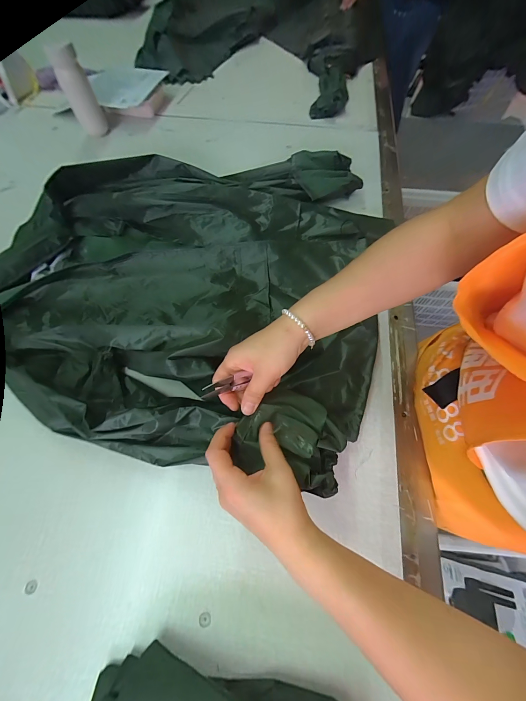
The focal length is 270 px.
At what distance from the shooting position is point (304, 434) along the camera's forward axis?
1.019ft

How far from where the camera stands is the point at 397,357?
472mm

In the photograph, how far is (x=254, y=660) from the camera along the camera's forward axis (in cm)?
31.0

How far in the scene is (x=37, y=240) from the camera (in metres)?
0.510

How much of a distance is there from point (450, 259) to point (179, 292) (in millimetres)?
417

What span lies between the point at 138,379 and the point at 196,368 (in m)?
0.126

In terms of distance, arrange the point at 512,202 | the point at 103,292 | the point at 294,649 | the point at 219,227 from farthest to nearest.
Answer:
1. the point at 219,227
2. the point at 103,292
3. the point at 294,649
4. the point at 512,202

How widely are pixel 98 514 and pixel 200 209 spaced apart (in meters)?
0.549

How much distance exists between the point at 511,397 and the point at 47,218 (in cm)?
75.9

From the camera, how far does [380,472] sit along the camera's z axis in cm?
39.3

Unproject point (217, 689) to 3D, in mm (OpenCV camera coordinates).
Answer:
(-47, 348, 282)

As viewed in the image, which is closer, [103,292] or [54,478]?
[54,478]

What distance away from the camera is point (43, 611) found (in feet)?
1.085

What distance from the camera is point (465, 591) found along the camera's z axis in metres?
0.766

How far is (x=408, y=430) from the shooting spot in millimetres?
416

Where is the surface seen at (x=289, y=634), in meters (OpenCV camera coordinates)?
(0.031, 0.331, 0.320)

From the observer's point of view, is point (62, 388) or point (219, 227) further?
point (219, 227)

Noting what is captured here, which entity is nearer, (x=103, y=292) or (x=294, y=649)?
(x=294, y=649)

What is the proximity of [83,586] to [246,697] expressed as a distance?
0.225 m

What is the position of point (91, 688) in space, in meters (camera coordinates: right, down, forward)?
(-0.188, 0.370, 0.300)

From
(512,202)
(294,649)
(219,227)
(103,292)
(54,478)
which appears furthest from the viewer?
(219,227)

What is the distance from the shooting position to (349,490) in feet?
1.270

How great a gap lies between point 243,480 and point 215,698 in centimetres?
23.4
